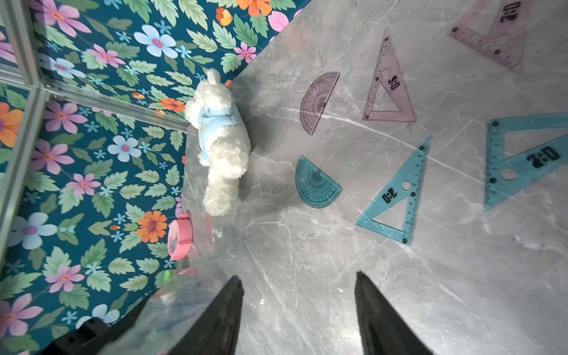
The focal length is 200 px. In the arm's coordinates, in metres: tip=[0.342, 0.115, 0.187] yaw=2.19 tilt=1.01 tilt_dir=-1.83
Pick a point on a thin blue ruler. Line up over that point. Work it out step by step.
Thin blue ruler: pixel (395, 193)
Where the gripper would land: (410, 254)
Error right in the picture ~ -0.008 m
Error up in the picture ~ 0.063 m
Picture right, in the arm's axes = (cos(yaw), sin(yaw)) = (cos(2.19), sin(2.19)) = (-0.580, 0.814)
Picture up, in the arm's axes = (-sin(yaw), cos(yaw)) = (-0.814, -0.580)
Move = error right * picture right + error up * picture up = -0.008 * (-0.580, 0.814) + 0.063 * (-0.814, -0.580) = (-0.047, -0.043) m
Goal = tip + move = (0.342, 0.115) + (-0.047, -0.043) = (0.295, 0.072) m
Distance to move = sqrt((-0.047)**2 + (-0.043)**2) = 0.064 m
Lined up already (within 0.02 m)? 0.064 >= 0.02, so no
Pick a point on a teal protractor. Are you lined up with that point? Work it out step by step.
Teal protractor: pixel (318, 189)
Where the gripper would land: (410, 254)
Error right in the picture ~ -0.117 m
Error up in the picture ~ 0.080 m
Picture right, in the arm's axes = (cos(yaw), sin(yaw)) = (cos(2.19), sin(2.19)) = (-0.580, 0.814)
Picture up, in the arm's axes = (-sin(yaw), cos(yaw)) = (-0.814, -0.580)
Move = error right * picture right + error up * picture up = -0.117 * (-0.580, 0.814) + 0.080 * (-0.814, -0.580) = (0.003, -0.142) m
Goal = tip + move = (0.342, 0.115) + (0.003, -0.142) = (0.345, -0.027) m
Distance to move = sqrt(0.003**2 + (-0.142)**2) = 0.142 m
Lined up (within 0.02 m)? 0.142 >= 0.02, so no
